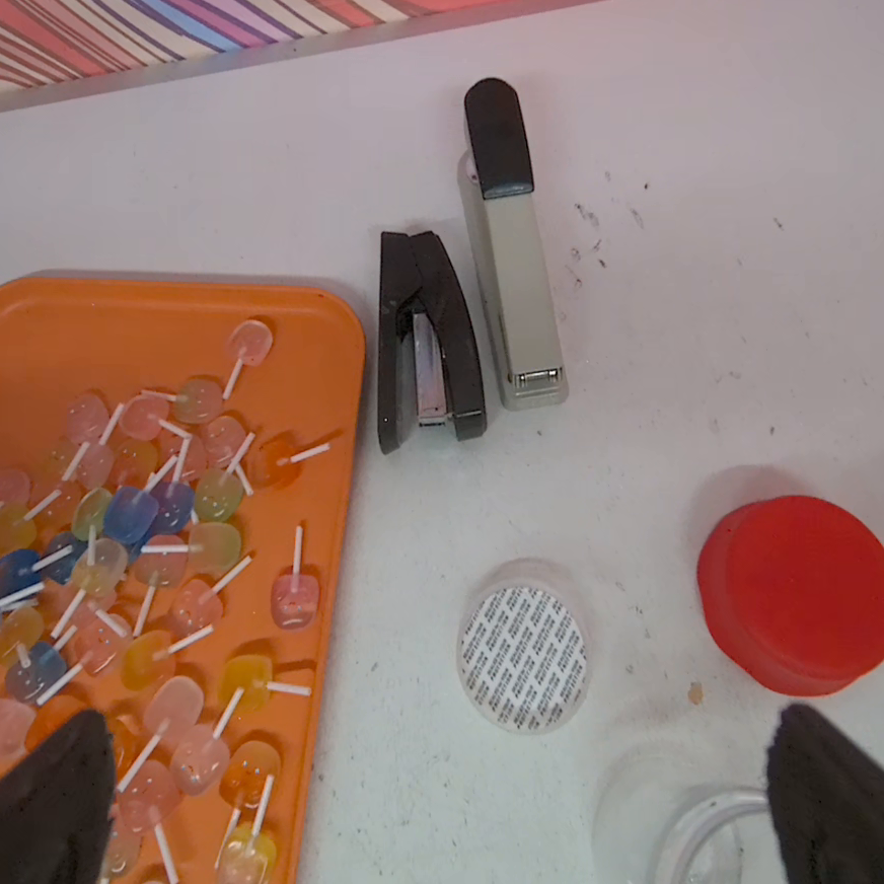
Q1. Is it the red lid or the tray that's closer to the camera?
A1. The red lid is closer.

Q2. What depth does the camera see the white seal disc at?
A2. I'd estimate 0.288 meters.

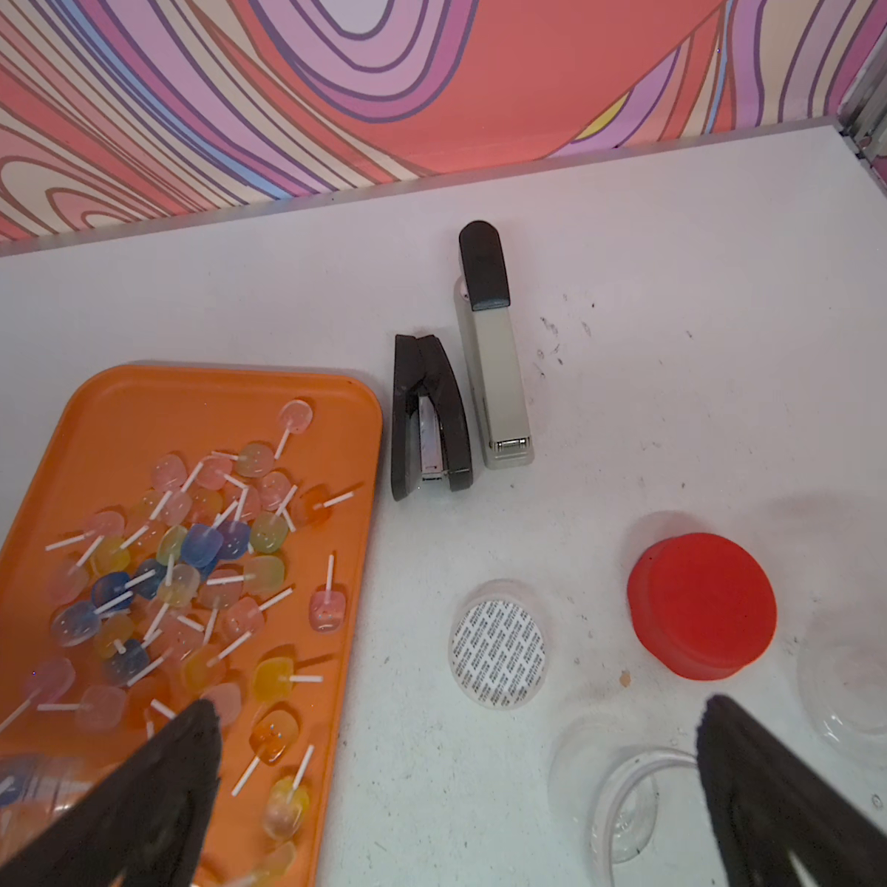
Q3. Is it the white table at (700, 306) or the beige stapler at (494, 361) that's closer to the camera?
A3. The beige stapler is closer.

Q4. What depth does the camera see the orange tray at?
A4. I'd estimate 0.348 meters.

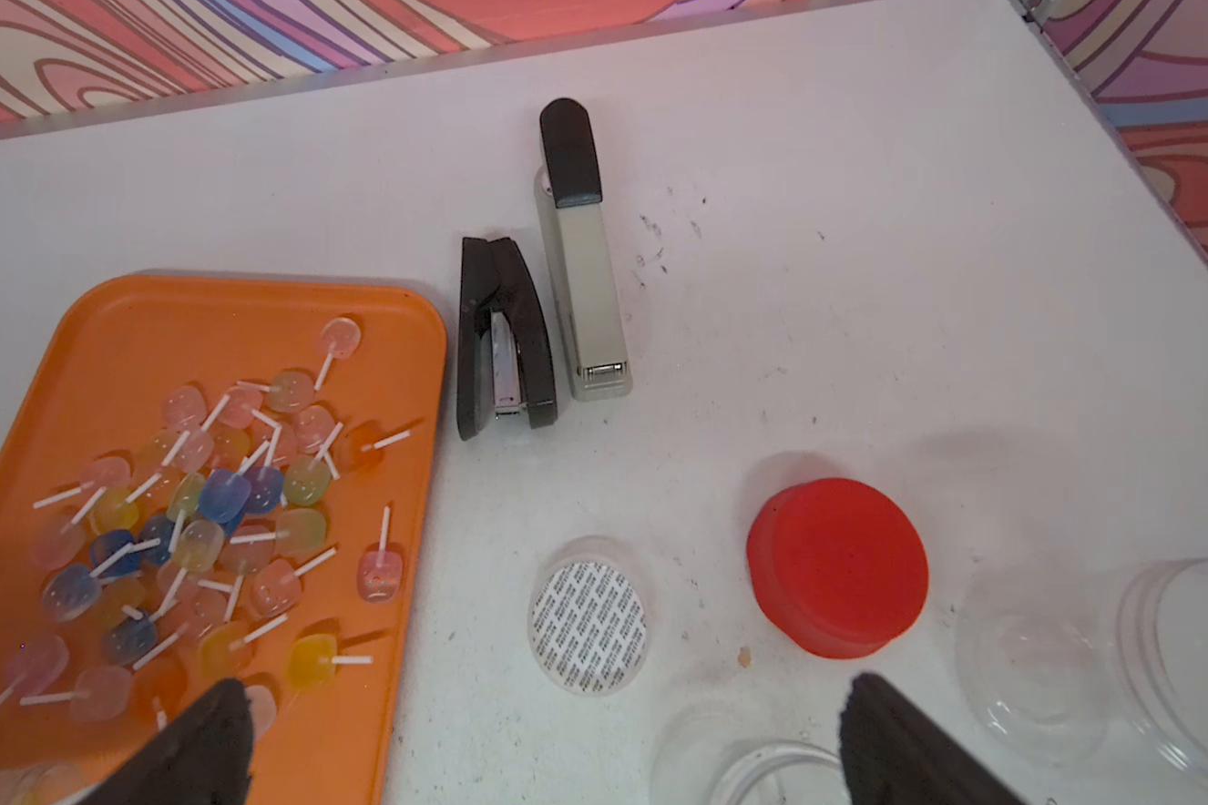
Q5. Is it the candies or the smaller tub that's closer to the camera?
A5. The smaller tub is closer.

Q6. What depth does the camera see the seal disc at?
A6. I'd estimate 0.282 meters.

